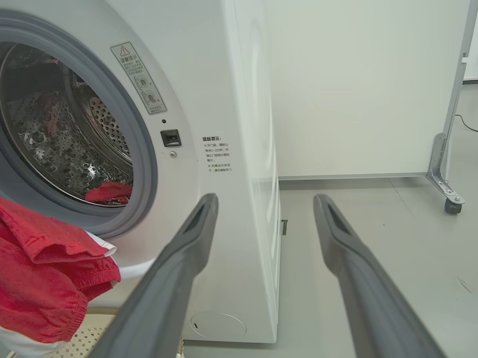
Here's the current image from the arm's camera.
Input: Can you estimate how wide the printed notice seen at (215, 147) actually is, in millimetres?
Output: approximately 29mm
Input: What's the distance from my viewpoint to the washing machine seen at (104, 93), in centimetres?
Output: approximately 26.5cm
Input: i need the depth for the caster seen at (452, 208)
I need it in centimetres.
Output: approximately 75.5cm
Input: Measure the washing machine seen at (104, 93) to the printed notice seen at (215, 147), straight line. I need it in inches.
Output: approximately 5.3in
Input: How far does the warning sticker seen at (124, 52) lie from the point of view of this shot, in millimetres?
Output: approximately 245mm
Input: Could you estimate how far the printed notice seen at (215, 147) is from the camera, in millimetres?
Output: approximately 270mm
